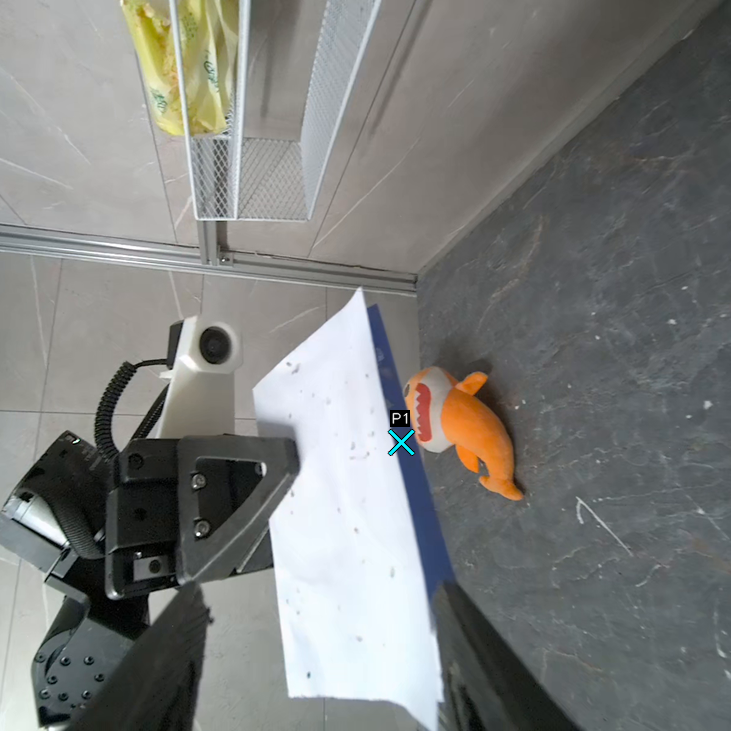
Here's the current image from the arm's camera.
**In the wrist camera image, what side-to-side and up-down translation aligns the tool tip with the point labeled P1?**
About 2.3 centimetres right and 0.8 centimetres up.

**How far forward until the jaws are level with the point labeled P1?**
4.6 centimetres more.

